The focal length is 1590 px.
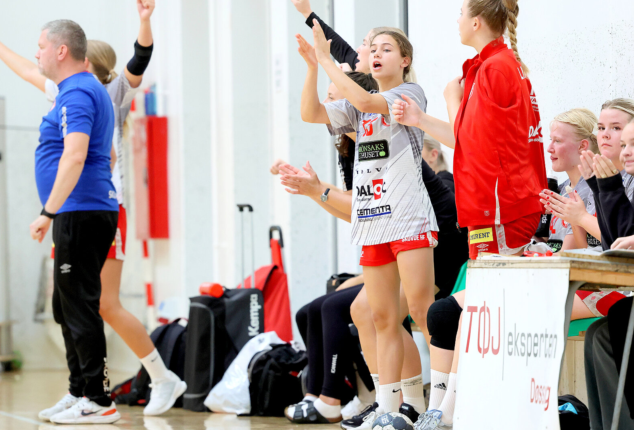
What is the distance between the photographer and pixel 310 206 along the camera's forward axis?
1037 cm

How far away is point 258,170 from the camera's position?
11680mm

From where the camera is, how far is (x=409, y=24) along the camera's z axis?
897 centimetres

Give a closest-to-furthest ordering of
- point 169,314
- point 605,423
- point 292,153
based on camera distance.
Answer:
point 605,423
point 292,153
point 169,314

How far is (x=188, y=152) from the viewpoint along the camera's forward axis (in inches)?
493

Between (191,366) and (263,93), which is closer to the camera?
(191,366)

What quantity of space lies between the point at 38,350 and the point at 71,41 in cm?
704

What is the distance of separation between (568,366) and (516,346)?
277 cm

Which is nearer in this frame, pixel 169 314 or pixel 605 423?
pixel 605 423

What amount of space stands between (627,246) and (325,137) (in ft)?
20.3

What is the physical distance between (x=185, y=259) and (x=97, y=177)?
210 inches

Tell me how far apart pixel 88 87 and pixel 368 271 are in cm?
203

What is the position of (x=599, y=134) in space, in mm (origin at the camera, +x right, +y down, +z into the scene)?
(966, -275, 5433)

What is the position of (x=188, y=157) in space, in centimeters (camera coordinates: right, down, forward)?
(-102, -45, 1253)

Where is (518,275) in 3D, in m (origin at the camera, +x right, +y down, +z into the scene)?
(0.50, 0.15, 3.94)

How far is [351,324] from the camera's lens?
7.50m

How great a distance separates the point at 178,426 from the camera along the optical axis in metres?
6.94

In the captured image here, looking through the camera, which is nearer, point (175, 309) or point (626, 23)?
point (626, 23)

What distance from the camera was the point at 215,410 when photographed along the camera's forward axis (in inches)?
315

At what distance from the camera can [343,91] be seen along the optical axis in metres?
5.52

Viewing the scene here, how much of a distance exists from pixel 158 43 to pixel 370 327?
24.2 ft

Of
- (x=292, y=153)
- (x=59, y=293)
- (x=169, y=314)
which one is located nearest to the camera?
(x=59, y=293)

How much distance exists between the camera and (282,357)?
8.07 meters
